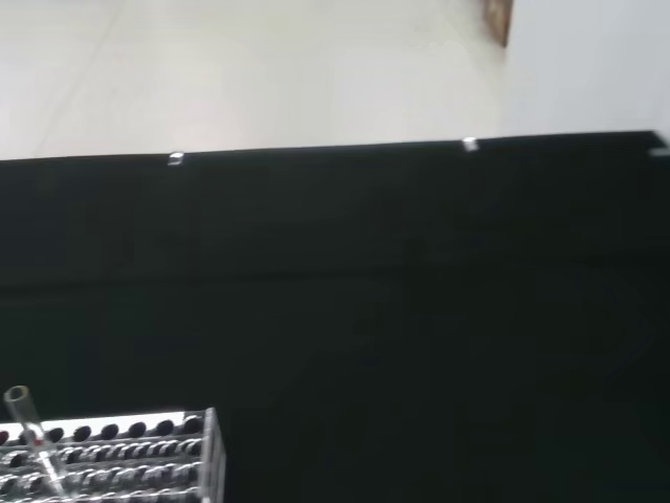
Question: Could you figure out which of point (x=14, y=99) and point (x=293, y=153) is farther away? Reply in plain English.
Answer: Out of point (x=14, y=99) and point (x=293, y=153), the one further from the camera is point (x=14, y=99).

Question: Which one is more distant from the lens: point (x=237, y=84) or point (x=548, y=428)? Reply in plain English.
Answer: Of point (x=237, y=84) and point (x=548, y=428), the more remote from the camera is point (x=237, y=84).

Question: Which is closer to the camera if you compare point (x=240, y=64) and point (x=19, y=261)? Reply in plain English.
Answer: Between point (x=240, y=64) and point (x=19, y=261), the lens is nearest to point (x=19, y=261).

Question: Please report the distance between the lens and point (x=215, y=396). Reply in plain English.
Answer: Looking through the camera, point (x=215, y=396) is about 67.7 cm away.

